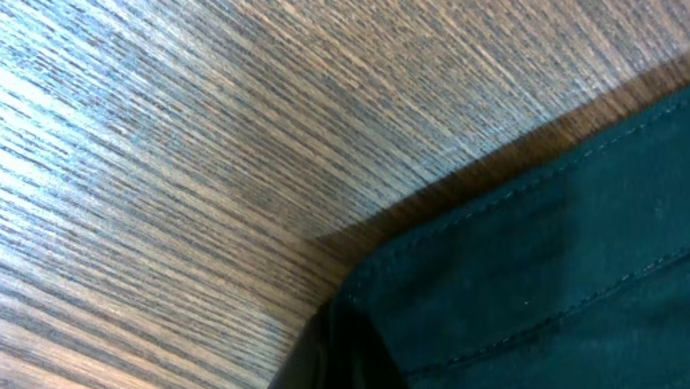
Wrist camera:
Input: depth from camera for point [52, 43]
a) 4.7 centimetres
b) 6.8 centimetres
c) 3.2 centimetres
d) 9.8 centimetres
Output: b
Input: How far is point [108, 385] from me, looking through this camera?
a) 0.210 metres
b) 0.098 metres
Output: b
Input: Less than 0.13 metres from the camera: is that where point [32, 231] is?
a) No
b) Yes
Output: b
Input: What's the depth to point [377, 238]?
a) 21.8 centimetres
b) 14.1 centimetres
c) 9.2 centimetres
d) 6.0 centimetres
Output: c
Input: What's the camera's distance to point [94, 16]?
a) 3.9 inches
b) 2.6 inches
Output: b
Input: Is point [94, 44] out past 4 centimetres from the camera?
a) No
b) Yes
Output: b
